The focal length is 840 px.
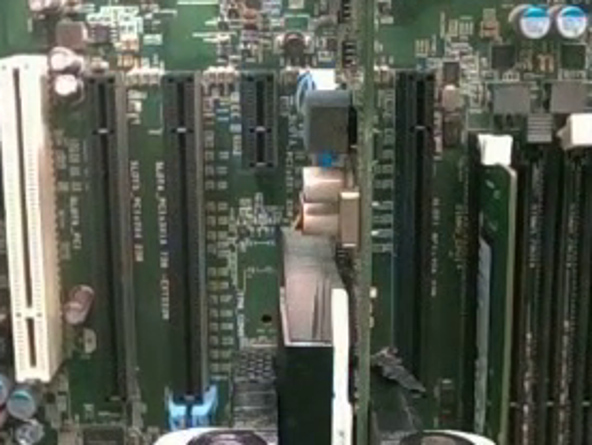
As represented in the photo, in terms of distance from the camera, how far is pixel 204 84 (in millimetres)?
223

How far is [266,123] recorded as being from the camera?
0.722 ft

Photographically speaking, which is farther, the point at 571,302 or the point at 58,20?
the point at 571,302

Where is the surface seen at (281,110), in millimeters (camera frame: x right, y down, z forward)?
(-4, -30, 223)

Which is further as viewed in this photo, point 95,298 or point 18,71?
point 95,298

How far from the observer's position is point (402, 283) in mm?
234

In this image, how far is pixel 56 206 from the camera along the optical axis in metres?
0.230

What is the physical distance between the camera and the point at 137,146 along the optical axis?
0.226 metres

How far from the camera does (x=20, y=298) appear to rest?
0.225 m

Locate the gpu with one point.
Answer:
[306, 407]

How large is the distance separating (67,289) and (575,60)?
15.1 cm

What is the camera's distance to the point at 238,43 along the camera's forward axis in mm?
220

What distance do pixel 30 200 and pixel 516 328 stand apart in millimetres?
135

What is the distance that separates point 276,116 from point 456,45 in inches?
2.01

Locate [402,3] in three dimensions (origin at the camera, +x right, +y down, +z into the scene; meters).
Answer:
(0.028, -0.058, 0.217)

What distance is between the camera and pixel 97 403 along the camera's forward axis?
245 mm

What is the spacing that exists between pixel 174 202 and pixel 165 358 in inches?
1.78
